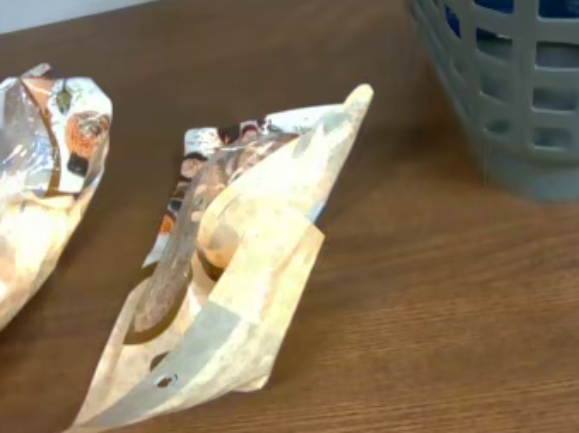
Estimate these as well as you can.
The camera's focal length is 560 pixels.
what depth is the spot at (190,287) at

about 24.0 centimetres

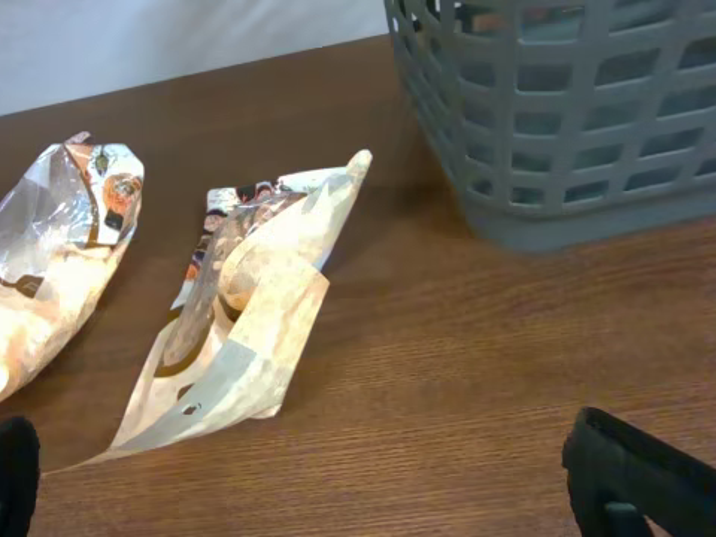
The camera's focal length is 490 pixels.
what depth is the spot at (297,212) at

about 26.5 centimetres

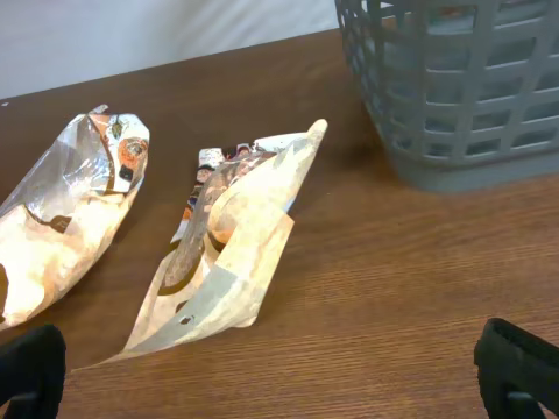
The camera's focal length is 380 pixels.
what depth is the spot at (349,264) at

about 26.6 centimetres

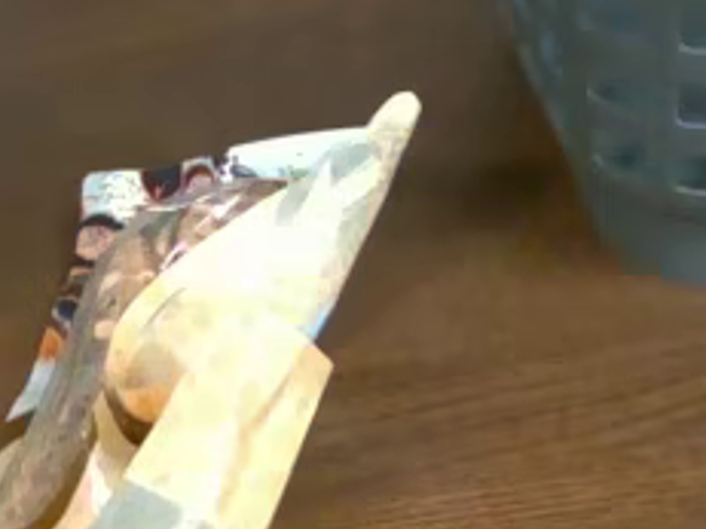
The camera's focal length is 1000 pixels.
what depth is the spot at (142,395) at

about 24.9 centimetres

